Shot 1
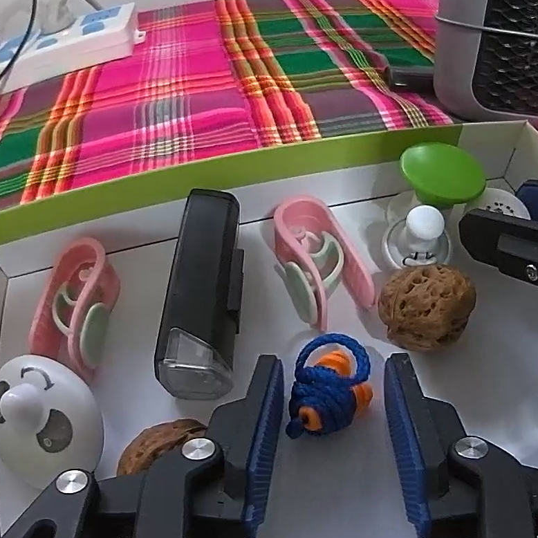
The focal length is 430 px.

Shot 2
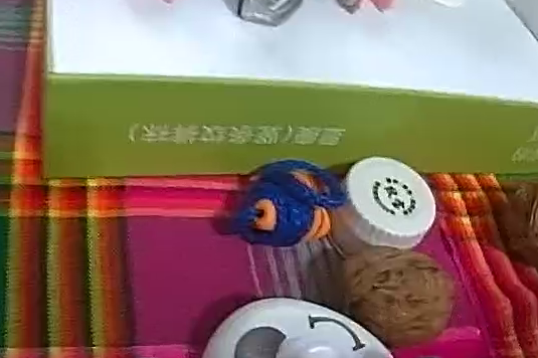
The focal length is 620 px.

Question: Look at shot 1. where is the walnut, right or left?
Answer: right

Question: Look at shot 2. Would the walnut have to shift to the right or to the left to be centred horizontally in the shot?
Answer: left

